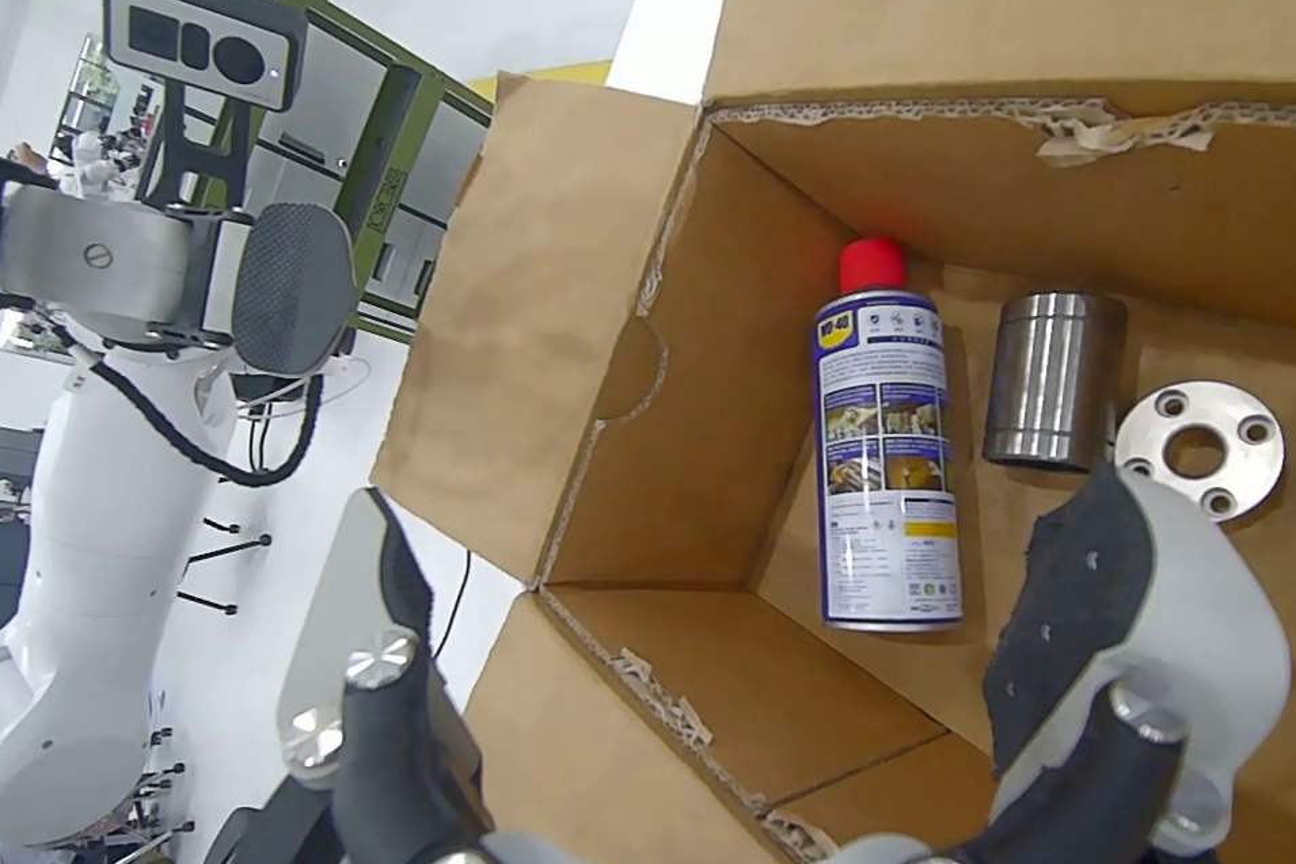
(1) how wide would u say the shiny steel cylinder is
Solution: roughly 50 millimetres
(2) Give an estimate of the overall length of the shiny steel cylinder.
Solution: roughly 74 millimetres
